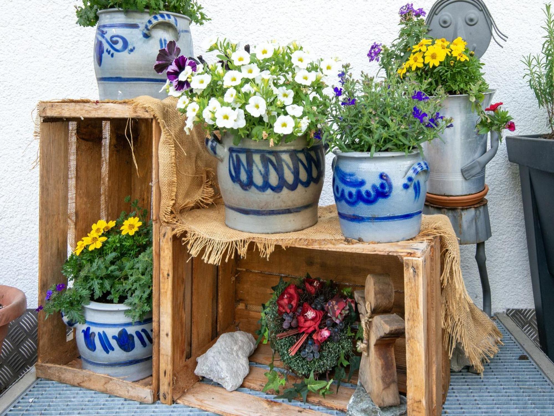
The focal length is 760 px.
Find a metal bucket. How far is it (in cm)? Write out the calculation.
Position in the image: (457, 149)
Edges: (448, 194), (468, 95)
Apparent size = √((468 − 448)² + (194 − 95)²) = 101 px
Physical size ≈ 19.0 cm
Distance from the camera = focal length × physical size / apparent size = 760 × 19.0 / 101 = 143.0 cm
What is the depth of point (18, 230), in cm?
178.8
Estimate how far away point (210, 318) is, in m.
1.518
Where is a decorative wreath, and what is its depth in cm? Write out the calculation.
Position in the image: (310, 325)
Edges: (277, 284), (344, 365)
Apparent size = √((344 − 277)² + (365 − 284)²) = 105 px
Physical size ≈ 19.2 cm
Distance from the camera = focal length × physical size / apparent size = 760 × 19.2 / 105 = 139.0 cm
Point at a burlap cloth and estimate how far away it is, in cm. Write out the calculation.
Position in the image: (224, 243)
Edges: (81, 99), (500, 336)
Apparent size = √((500 − 81)² + (336 − 99)²) = 481 px
Physical size ≈ 84.2 cm
Distance from the camera = focal length × physical size / apparent size = 760 × 84.2 / 481 = 133.0 cm
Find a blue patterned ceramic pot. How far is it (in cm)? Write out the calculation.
Position in the image: (268, 183)
Edges: (217, 169), (318, 196)
Apparent size = √((318 − 217)² + (196 − 169)²) = 105 px
Physical size ≈ 17.4 cm
Distance from the camera = focal length × physical size / apparent size = 760 × 17.4 / 105 = 125.9 cm
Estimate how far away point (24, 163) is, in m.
1.775
